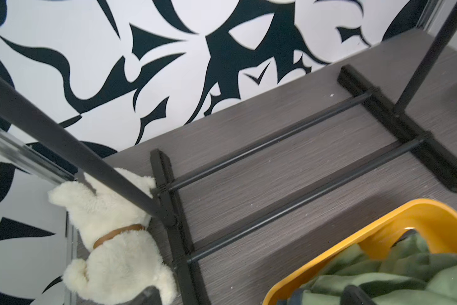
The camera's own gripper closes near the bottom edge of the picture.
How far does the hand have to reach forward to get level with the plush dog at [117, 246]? 20.3cm.
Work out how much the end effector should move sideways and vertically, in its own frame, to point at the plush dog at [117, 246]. 21.7cm left / 16.3cm down.
